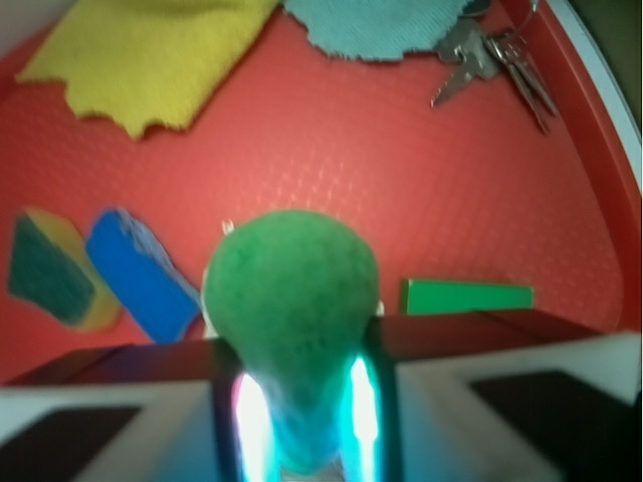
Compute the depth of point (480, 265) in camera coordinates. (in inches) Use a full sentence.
Point (480, 265) is at a depth of 6.7 inches.
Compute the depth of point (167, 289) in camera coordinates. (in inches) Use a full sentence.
Point (167, 289) is at a depth of 6.7 inches.
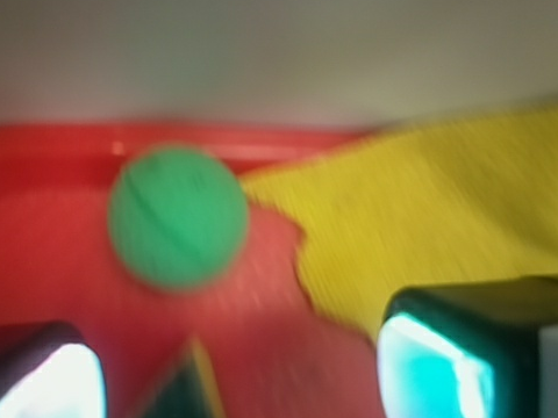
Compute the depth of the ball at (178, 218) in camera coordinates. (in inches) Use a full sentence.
The ball at (178, 218) is at a depth of 3.7 inches.
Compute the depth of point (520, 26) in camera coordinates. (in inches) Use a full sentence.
Point (520, 26) is at a depth of 3.6 inches.
